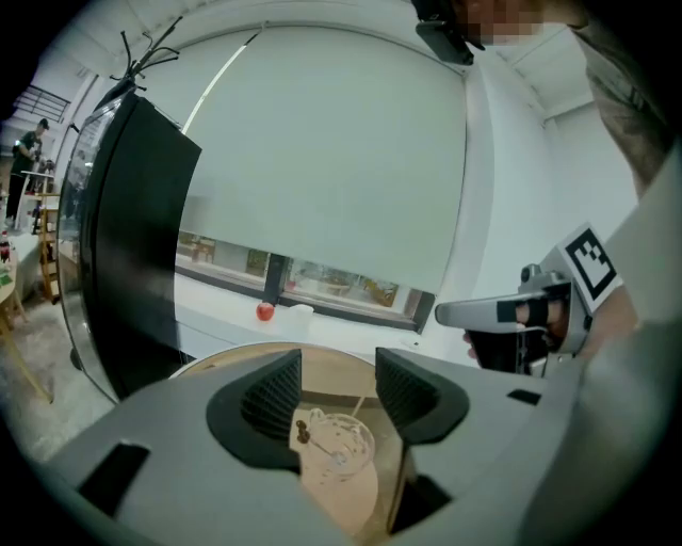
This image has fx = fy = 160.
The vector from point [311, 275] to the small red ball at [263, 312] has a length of forty-two centimetres.
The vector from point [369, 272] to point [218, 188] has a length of eighty-seven centimetres.
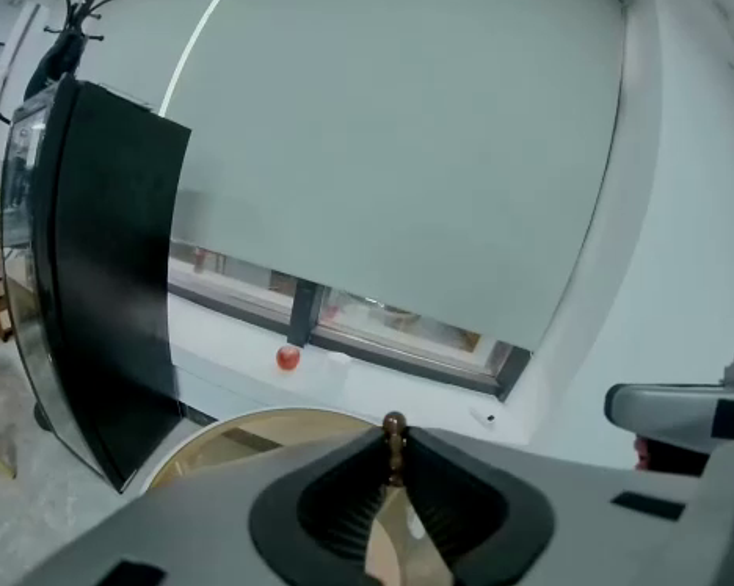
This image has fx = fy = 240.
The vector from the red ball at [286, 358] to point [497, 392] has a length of eighty-nine centimetres.
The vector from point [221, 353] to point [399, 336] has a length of seventy-two centimetres.
